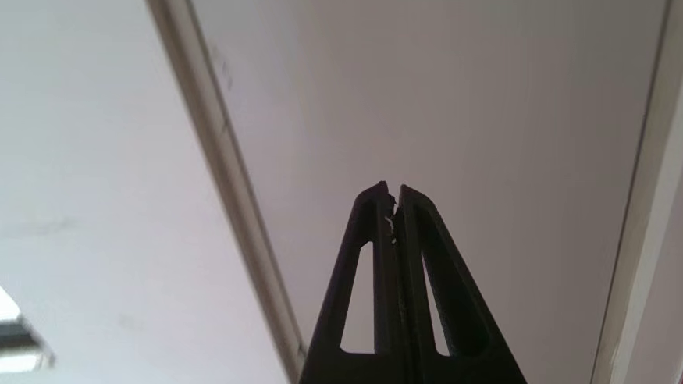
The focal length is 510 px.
### Is it more than 100 cm from the camera to the point at (479, 17)?
No

### Can you tell me which is farther away, the point at (222, 334) or the point at (196, 101)?
The point at (222, 334)

### Looking at this photo, what's the depth of the point at (259, 82), in cm?
~86 cm

### The point at (35, 186) is how far from the camera, in cm?
~100 cm

### depth from camera for the point at (316, 255)
Use cm.
~107 cm

### For this image, determine the depth of the point at (6, 272). Use cm.
~114 cm

